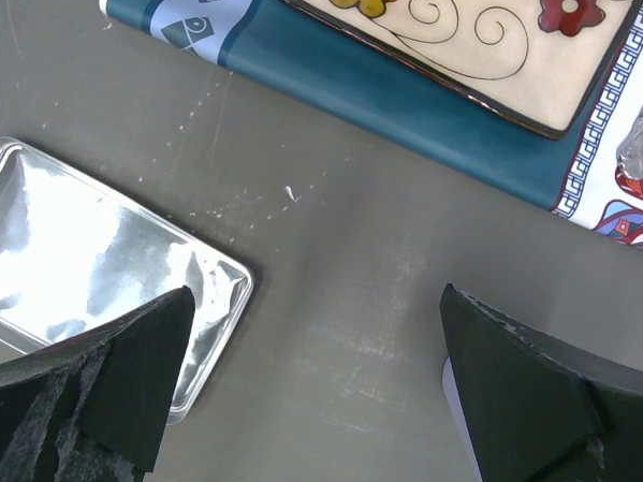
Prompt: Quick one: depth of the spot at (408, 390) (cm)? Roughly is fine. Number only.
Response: 28

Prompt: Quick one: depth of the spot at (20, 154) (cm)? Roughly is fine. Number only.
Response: 28

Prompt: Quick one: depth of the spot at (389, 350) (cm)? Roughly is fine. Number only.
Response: 28

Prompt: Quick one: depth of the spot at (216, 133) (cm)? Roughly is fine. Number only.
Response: 28

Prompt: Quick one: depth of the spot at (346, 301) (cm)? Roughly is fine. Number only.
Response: 28

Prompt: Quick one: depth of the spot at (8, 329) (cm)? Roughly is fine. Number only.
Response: 28

